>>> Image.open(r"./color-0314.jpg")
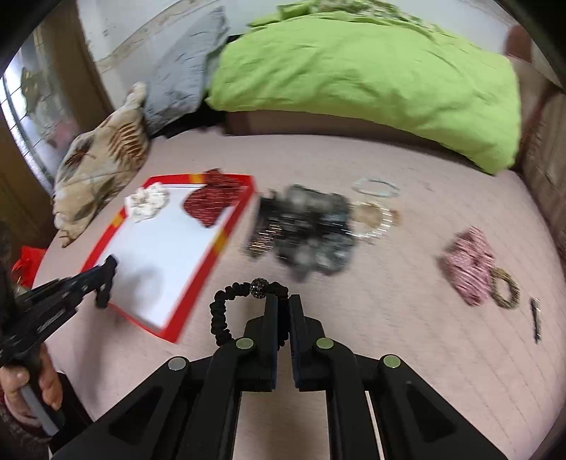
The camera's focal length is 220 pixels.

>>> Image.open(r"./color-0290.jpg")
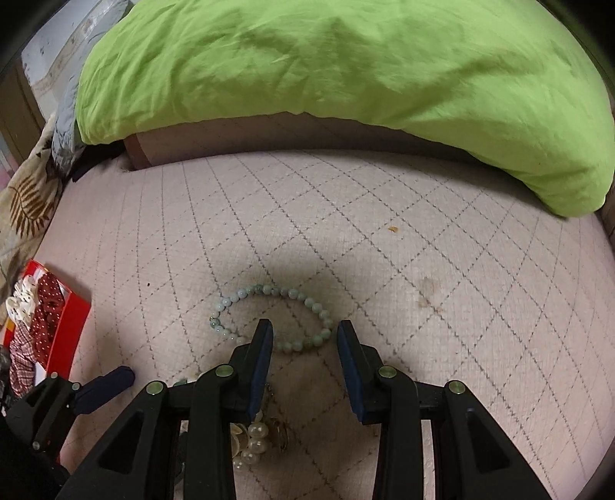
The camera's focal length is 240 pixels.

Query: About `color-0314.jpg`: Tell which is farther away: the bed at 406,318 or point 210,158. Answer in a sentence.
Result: The more distant is point 210,158.
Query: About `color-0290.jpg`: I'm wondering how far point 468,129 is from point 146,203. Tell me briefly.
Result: Approximately 332 millimeters.
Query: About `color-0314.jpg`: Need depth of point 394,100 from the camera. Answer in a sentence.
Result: Point 394,100 sits about 279 millimeters away.
